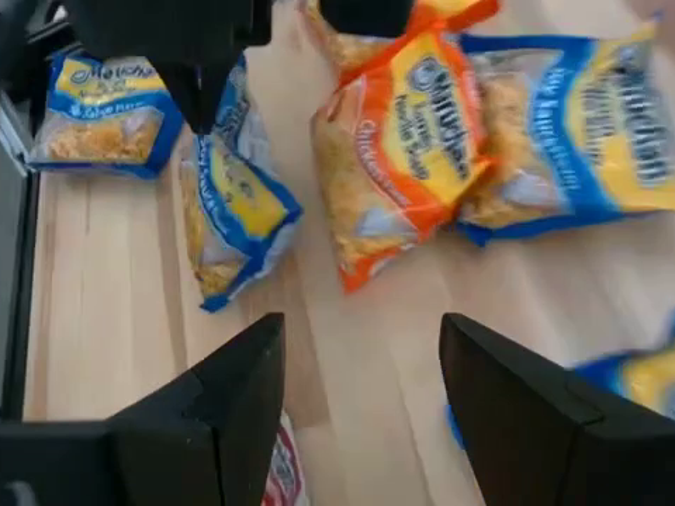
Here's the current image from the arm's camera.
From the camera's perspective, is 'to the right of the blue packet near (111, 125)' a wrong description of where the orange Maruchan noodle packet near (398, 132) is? no
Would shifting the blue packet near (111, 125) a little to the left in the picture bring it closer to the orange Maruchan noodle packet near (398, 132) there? no
